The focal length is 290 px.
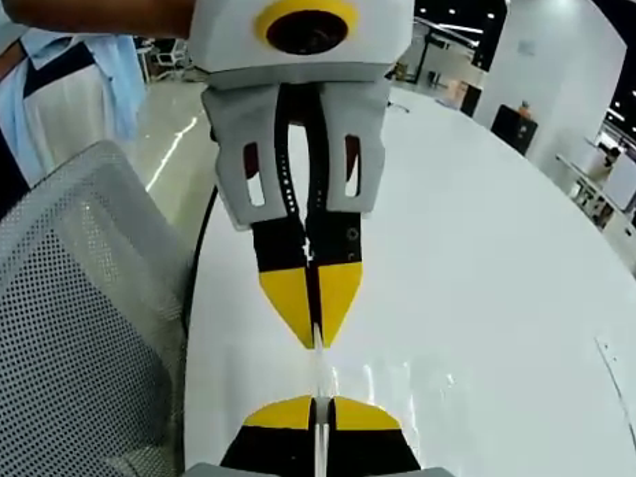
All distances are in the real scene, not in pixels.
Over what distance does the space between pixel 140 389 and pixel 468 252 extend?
0.43m

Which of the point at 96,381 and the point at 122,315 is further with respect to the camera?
the point at 122,315

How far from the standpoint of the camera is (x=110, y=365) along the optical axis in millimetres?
150

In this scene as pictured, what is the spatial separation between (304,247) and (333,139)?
0.174ft

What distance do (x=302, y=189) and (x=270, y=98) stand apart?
31.0 cm

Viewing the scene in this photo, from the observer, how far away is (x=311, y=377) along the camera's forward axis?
0.22 metres

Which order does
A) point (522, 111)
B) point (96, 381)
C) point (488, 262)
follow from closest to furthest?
point (96, 381) < point (488, 262) < point (522, 111)

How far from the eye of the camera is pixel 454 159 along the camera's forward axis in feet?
2.29

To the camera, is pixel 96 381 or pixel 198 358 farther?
pixel 198 358

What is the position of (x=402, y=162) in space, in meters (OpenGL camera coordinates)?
(0.184, 0.169, -0.597)

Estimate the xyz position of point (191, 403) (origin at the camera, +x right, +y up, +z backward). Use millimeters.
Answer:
(-100, -128, -182)

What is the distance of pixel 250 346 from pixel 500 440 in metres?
0.26

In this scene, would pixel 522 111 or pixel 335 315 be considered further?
pixel 522 111

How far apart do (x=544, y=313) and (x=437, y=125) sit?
887mm

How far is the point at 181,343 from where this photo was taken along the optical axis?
23.1cm

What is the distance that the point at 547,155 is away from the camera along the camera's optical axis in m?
1.71

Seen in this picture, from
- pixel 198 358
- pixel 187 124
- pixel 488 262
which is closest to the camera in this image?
pixel 198 358

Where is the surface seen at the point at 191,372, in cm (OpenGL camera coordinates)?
(-10.6, -11.0, -20.3)

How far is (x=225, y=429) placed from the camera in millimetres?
172

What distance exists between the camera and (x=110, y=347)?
0.16m

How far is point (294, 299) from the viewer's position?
137 mm

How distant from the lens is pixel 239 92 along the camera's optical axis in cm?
10.8

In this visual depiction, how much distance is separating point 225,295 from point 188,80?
4.97 meters
